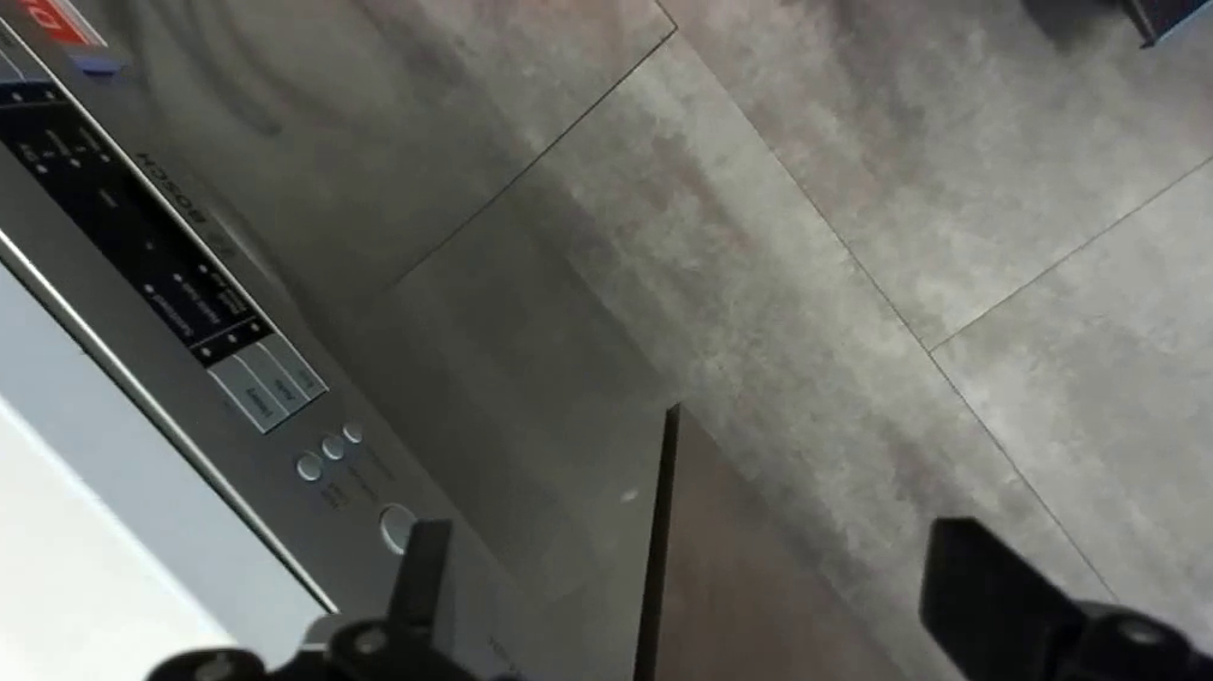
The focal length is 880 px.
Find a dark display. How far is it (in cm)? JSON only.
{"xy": [25, 112], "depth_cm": 30.8}
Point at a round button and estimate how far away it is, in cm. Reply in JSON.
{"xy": [308, 465], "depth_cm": 31.6}
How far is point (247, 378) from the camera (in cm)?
31.6
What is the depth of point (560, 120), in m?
1.027
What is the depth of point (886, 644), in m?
1.129
